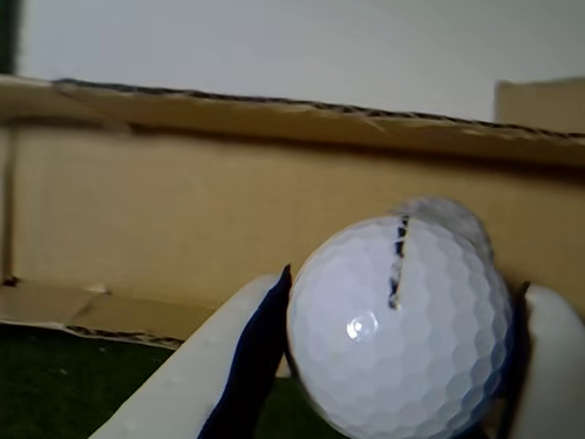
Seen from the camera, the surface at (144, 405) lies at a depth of 6.8 centimeters.
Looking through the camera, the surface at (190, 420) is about 6.5 centimeters away.
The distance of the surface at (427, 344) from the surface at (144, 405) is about 5.4 centimeters.
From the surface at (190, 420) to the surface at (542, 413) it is 5.9 centimeters.
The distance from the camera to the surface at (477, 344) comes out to 8.1 centimeters.
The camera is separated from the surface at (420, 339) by 7.9 centimeters.
